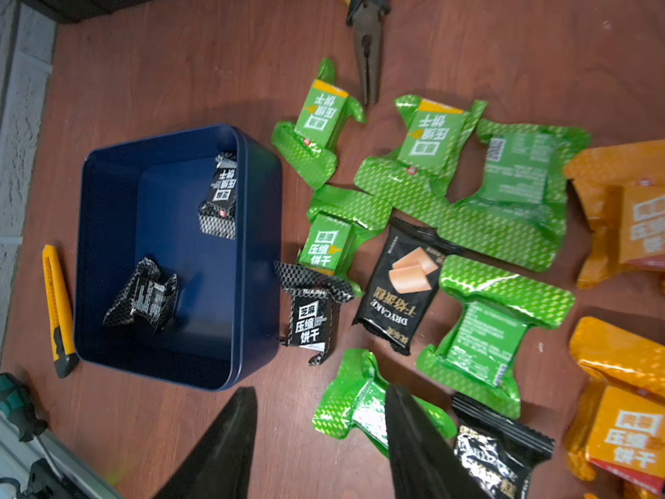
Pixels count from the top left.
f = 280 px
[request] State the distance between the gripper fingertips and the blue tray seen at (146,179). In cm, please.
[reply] Approx. 32.6 cm.
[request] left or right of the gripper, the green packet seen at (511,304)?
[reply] Right.
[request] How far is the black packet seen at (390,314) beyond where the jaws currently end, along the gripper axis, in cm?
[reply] Approx. 9.3 cm.
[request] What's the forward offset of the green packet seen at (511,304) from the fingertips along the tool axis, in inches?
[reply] Approx. 3.1 in.
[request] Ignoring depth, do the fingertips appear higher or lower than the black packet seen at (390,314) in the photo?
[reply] Lower.
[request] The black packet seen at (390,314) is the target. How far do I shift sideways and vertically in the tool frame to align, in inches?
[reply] Right by 1.7 in; down by 1.5 in.
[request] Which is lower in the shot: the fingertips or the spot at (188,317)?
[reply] The fingertips.
